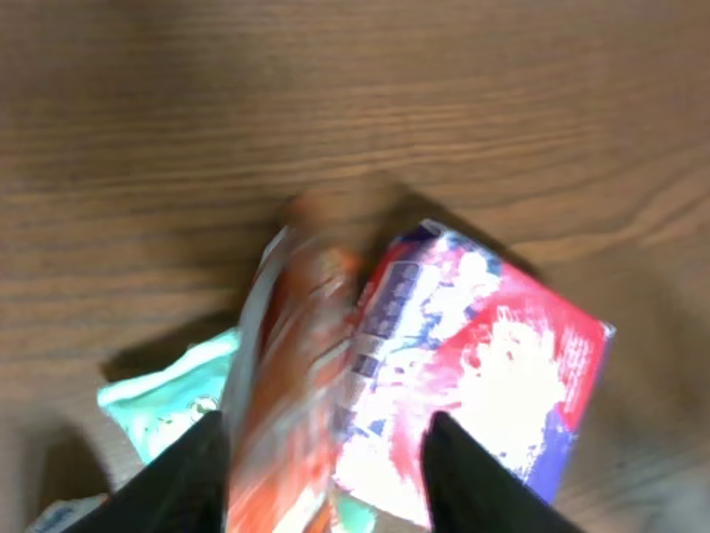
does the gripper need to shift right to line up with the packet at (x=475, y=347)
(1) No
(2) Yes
(2)
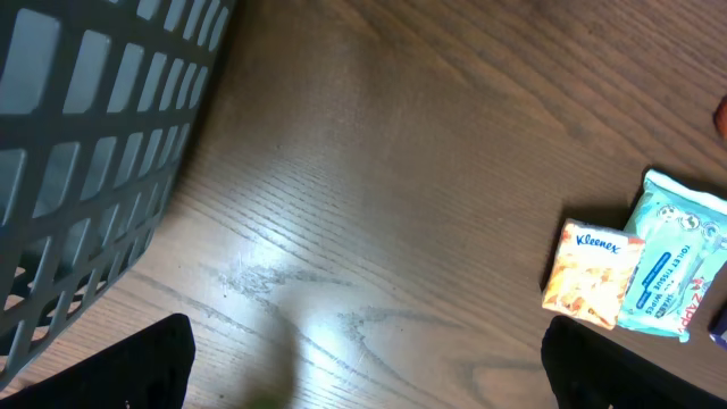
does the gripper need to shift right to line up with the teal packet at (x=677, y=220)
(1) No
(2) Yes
(2)
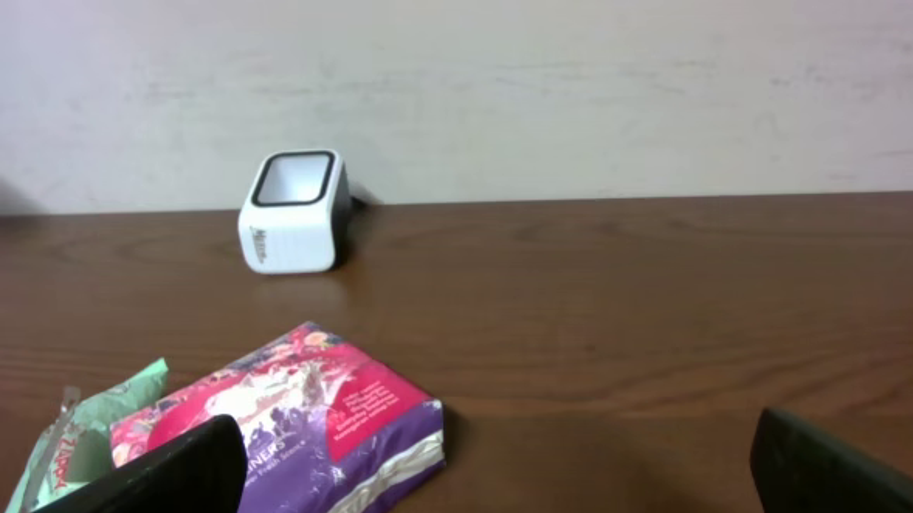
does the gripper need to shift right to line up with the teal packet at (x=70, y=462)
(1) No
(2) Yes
(1)
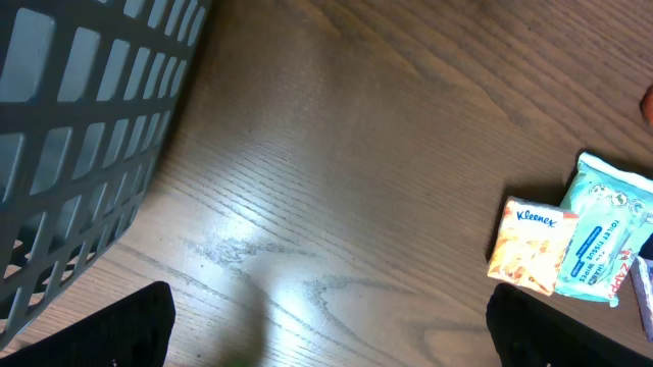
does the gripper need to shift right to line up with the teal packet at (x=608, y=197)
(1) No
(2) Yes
(2)
